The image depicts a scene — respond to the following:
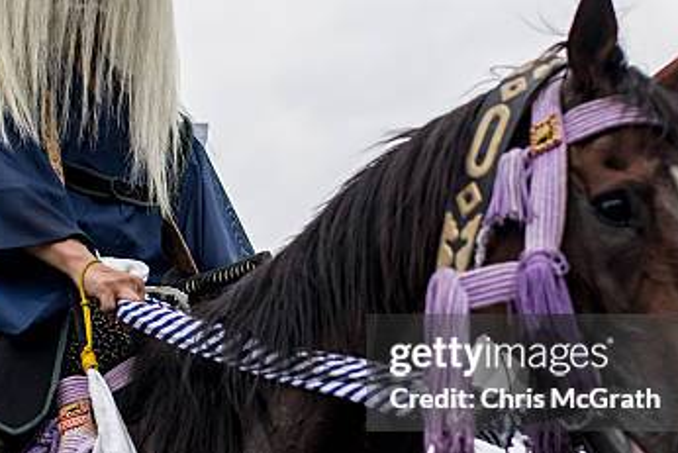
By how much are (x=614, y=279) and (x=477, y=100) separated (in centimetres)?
76

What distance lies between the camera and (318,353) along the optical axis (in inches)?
188

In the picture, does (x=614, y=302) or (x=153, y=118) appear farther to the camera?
(x=153, y=118)

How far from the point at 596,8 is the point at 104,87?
191cm

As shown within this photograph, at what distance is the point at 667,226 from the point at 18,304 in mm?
2121

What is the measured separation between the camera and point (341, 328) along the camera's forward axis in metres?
4.80

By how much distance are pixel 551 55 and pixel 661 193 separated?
67 centimetres

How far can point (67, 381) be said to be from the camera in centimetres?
520

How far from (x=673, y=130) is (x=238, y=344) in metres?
1.39

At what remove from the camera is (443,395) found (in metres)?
4.47

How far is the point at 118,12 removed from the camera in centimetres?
578

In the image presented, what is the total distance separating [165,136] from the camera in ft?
18.9

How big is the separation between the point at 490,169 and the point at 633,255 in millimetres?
474

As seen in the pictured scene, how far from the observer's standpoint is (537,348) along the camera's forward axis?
435cm

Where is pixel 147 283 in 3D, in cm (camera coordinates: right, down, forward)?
(-64, 19, 577)

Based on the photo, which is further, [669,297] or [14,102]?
[14,102]

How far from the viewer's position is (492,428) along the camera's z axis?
4.56 meters

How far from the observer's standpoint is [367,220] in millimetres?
4802

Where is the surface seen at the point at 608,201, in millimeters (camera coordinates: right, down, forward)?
(671, -63, 4349)

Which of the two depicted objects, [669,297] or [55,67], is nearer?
[669,297]

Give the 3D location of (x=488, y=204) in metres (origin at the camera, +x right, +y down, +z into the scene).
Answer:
(0.39, -0.06, 4.50)
